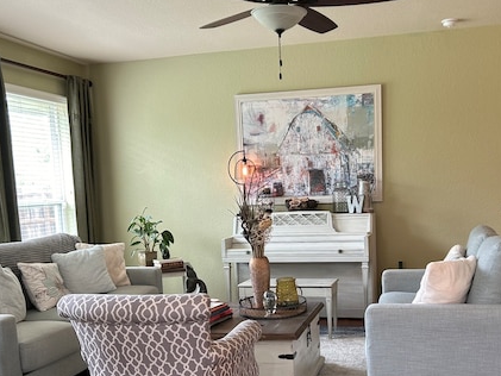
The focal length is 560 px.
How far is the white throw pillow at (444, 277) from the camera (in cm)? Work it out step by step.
Edges: (412, 303), (474, 256)
Physical size ≈ 39.4 cm
Size in the image = √((474 − 412)² + (303 − 256)²) = 78 px
Distance = focal length × physical size ÷ size in the image = 560 × 39.4 ÷ 78 = 282.9 cm
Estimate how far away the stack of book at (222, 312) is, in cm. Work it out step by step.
Edges: (212, 298), (212, 326)
Physical size ≈ 17.0 cm
Size in the image = 326 − 298 = 28 px
Distance = focal length × physical size ÷ size in the image = 560 × 17.0 ÷ 28 = 340.0 cm
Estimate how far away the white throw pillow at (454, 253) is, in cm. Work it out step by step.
Edges: (443, 258), (466, 254)
Physical size ≈ 14.4 cm
Size in the image = √((466 − 443)² + (258 − 254)²) = 23 px
Distance = focal length × physical size ÷ size in the image = 560 × 14.4 ÷ 23 = 350.6 cm
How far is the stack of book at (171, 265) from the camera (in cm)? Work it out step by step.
Edges: (154, 267), (184, 265)
Physical size ≈ 27.8 cm
Size in the image = √((184 − 154)² + (267 − 265)²) = 30 px
Distance = focal length × physical size ÷ size in the image = 560 × 27.8 ÷ 30 = 518.9 cm
